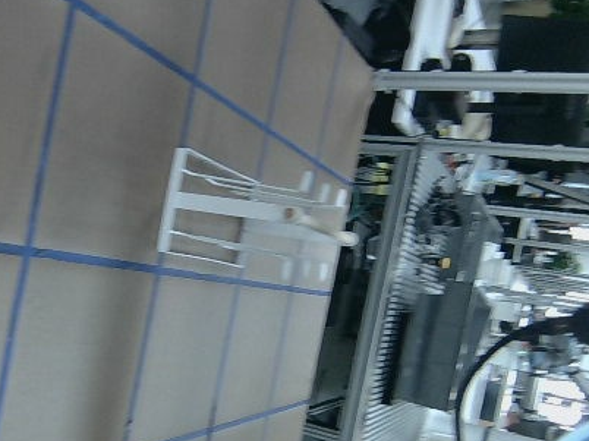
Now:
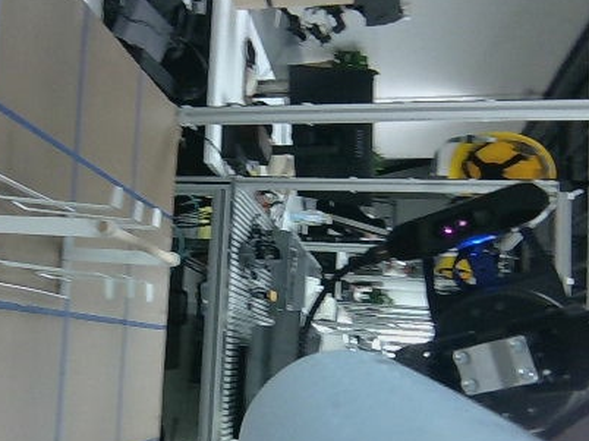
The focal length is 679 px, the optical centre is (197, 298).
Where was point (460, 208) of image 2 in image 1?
moved
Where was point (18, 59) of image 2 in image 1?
[226, 37]
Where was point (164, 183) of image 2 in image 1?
[350, 149]
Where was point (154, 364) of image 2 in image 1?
[314, 330]
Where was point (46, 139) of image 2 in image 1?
[242, 115]
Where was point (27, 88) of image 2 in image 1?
[230, 65]
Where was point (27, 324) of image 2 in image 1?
[202, 292]
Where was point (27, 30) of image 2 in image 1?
[238, 6]
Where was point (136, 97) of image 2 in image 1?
[334, 64]
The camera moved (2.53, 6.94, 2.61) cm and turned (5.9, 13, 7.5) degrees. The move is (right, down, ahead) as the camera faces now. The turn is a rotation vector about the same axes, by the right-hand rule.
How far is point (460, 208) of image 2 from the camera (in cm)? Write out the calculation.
Same point in image 1: it moved, so can't triangulate
Depth ≈ 37.6 cm
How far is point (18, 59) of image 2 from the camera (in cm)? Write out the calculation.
Same point in image 1: (226, 37)
Lens distortion: small
With the camera's turn undone = (226, 37) rotated by (-5.9, -13, -7.5) degrees = (43, 118)
Disparity in y = 118 - 59 = 59 px
Pixels from centre = 118 - 298 = -180 px
Depth = (focal length · move down - pixels from centre · move ahead) / disparity = (679 · 6.94 - (-180) · 2.61) / 59 = (4712.26 - (-469.8)) / 59 = 5182.06 / 59 = 87.8 cm
